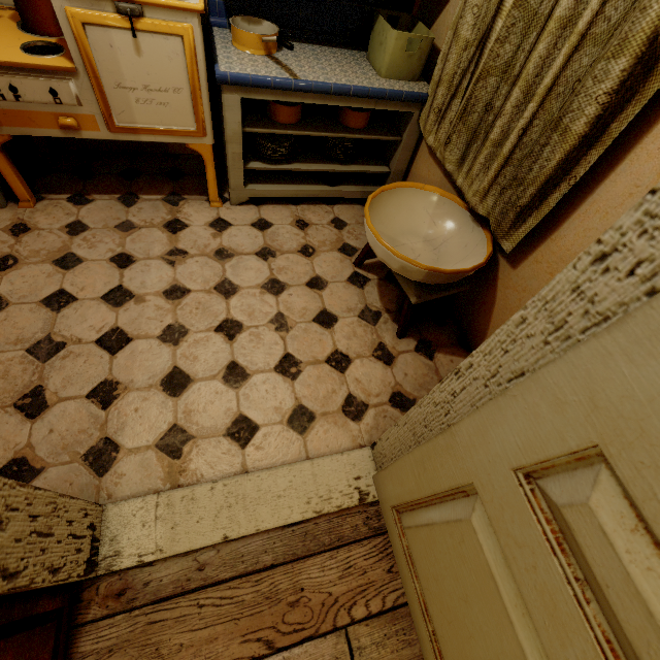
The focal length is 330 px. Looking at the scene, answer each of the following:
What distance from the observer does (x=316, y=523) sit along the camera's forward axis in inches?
54.3

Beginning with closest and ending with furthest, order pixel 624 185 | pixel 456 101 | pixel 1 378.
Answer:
pixel 624 185 → pixel 1 378 → pixel 456 101

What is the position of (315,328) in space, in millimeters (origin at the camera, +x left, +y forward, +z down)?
(87, 1911, -9)

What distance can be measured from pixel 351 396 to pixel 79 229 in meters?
1.90

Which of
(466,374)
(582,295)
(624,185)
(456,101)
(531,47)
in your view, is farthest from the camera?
(456,101)

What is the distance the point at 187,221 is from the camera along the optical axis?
2.20 meters

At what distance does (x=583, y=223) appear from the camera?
1.33 m

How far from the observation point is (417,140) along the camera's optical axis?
2275mm

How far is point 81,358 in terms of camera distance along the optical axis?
1.58 meters

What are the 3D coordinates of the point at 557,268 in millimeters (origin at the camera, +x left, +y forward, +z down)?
(-1001, 1453, -270)

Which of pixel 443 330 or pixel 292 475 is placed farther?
pixel 443 330

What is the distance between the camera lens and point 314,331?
6.23ft

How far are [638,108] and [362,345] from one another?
1.41 meters

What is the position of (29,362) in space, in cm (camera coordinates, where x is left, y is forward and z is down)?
(139, 152, 15)

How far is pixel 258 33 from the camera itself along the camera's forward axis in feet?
6.55

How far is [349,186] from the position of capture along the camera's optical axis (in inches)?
99.0

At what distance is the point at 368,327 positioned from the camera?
1984 mm

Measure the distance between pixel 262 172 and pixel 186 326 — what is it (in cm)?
133

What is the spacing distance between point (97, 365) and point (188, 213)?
3.84 ft

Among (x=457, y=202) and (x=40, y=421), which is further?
(x=457, y=202)

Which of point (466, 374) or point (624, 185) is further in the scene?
point (624, 185)

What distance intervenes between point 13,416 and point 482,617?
72.7 inches

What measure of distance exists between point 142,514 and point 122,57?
6.63 ft
